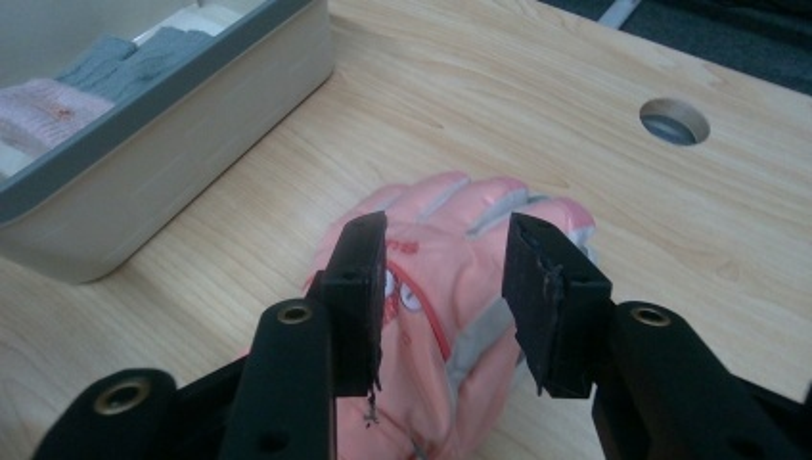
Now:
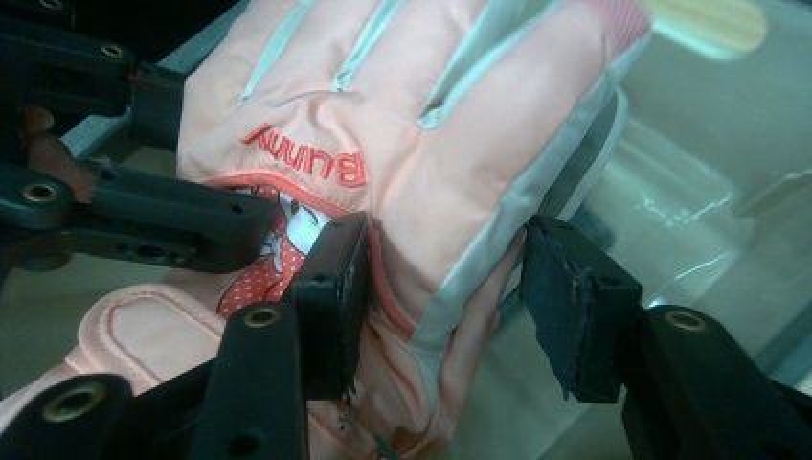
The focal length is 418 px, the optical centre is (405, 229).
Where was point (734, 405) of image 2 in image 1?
on the gripper
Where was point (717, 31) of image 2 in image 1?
out of view
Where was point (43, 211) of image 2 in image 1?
moved
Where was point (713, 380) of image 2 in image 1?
on the gripper
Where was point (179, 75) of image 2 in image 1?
moved
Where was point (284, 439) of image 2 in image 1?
on the gripper
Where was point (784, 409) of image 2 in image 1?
on the gripper
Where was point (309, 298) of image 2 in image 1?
on the gripper
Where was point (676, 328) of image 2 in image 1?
on the gripper
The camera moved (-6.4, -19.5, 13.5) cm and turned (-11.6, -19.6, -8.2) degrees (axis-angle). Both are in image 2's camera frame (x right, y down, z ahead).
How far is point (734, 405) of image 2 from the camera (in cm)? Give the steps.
Match in image 1: it moves with the camera, so can't triangulate
Depth ≈ 4.9 cm
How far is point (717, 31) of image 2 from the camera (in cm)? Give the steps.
Match in image 1: out of view, so can't triangulate
Depth ≈ 13.6 cm
